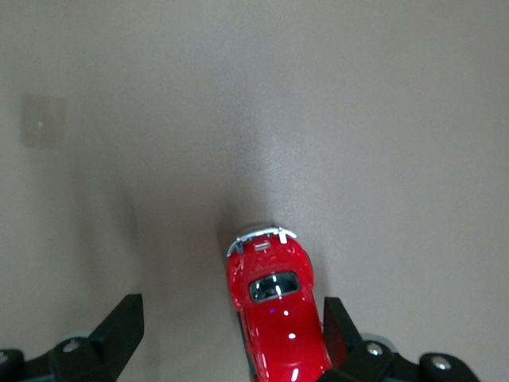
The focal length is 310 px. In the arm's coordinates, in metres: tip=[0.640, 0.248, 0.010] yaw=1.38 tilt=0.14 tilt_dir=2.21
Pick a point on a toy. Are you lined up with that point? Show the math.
Toy: at (274, 310)
Where the gripper would land: (236, 304)
Gap right in the image ≈ 0.017 m
Gap up in the image ≈ 0.003 m
Image right, in the arm's axes = (cos(yaw), sin(yaw)) = (cos(1.38), sin(1.38)) = (0.190, 0.982)
Image up, in the arm's axes = (-sin(yaw), cos(yaw)) = (-0.982, 0.190)
Move = gap right × image right + gap up × image up = 0.017 × (0.190, 0.982) + 0.003 × (-0.982, 0.190) = (0.000, 0.017) m
Target = tip + move = (0.640, 0.248) + (0.000, 0.017) = (0.640, 0.265) m
Distance to move = √(0.000² + 0.017²) = 0.017 m
Lined up (within 0.02 m)? 0.017 < 0.02, so yes
